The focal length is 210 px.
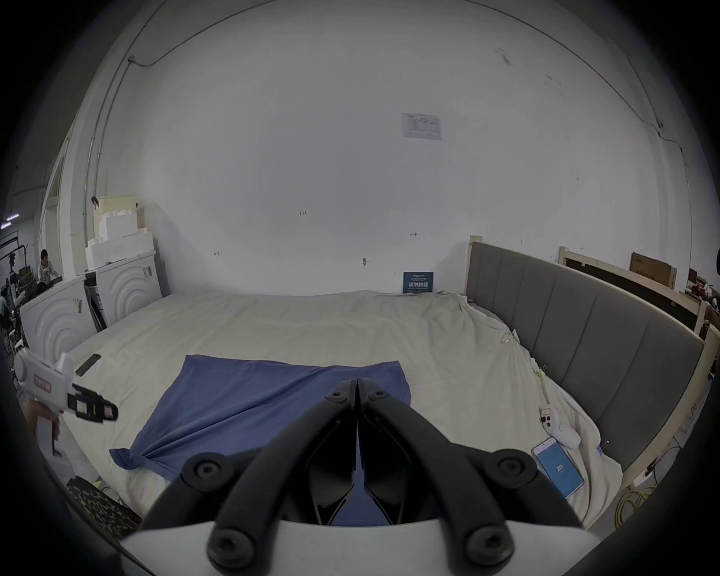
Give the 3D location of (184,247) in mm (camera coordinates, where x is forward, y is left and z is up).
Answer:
(1205, 1292, 298)

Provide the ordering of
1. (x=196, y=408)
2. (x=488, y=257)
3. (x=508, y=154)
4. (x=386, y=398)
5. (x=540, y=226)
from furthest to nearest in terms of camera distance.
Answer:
(x=540, y=226) → (x=508, y=154) → (x=488, y=257) → (x=196, y=408) → (x=386, y=398)

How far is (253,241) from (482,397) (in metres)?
1.327

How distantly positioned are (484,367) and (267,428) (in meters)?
0.563

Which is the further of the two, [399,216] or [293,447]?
[399,216]

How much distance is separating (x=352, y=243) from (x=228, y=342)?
79.2 centimetres

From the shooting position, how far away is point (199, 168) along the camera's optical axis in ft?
3.380

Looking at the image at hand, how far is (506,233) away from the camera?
108.8 cm

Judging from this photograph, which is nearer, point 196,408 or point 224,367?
point 196,408

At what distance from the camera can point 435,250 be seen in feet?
3.771

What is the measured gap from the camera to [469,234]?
1110 millimetres

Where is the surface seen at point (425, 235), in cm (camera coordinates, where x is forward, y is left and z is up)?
(112.9, -36.1, 29.1)

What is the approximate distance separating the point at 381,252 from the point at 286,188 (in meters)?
0.648

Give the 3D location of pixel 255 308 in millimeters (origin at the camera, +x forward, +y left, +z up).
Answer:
(984, 520, -100)

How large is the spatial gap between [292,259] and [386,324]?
703mm

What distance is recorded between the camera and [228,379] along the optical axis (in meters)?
0.487

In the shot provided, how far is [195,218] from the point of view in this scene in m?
1.138

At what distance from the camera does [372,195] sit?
108.0 centimetres

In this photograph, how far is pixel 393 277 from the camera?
1.207m

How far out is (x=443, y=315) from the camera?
0.839m

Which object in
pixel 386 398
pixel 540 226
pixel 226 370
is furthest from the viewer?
pixel 540 226

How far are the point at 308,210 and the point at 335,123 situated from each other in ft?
1.747

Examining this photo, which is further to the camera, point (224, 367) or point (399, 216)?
point (399, 216)
